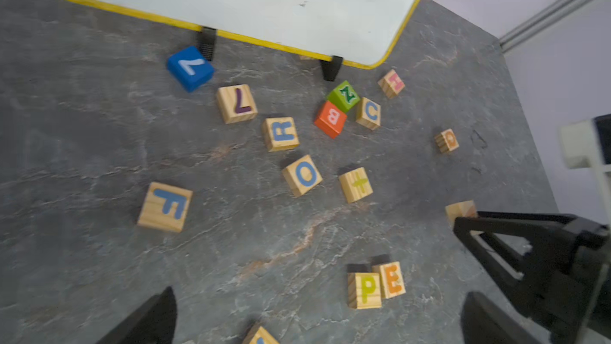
need width of the blue cube
No need to be exact. approximately 32 mm
what depth is the blue cube at
No need to be exact. approximately 268 mm
